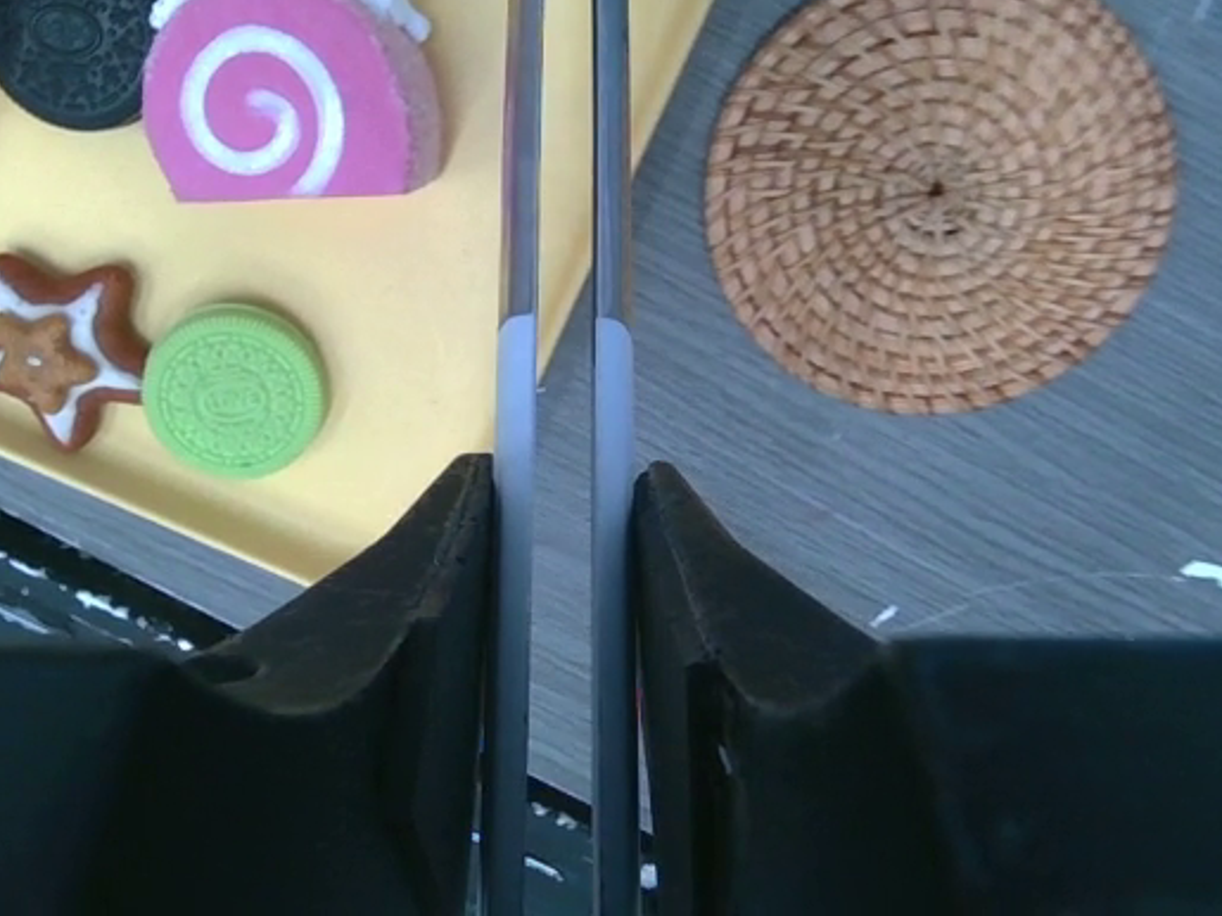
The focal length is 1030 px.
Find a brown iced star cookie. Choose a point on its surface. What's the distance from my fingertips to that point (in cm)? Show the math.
Where the fingertips would meet: at (559, 484), depth ~ 14.9 cm
Brown iced star cookie: at (58, 357), depth ~ 24.8 cm
Forward = object depth - fingertip depth = 24.8 - 14.9 = 9.9 cm
Right of the fingertips ~ -12.4 cm
Down from the fingertips ~ -1.9 cm
Total distance = sqrt(forward**2 + right**2 + down**2) = sqrt(9.9**2 + (-12.4)**2 + (-1.9)**2) = 16.0 cm
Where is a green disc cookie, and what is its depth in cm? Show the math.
Pixel: (233, 395)
Edge pixels: (143, 392), (326, 392)
Size in the image = 326 - 143 = 183 px
Actual size ~ 4.4 cm
Depth = focal length * actual size / size in the image = 1030 * 4.4 / 183 = 24.8 cm
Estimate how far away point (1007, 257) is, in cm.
24.0
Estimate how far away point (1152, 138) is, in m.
0.230
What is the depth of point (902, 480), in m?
0.263
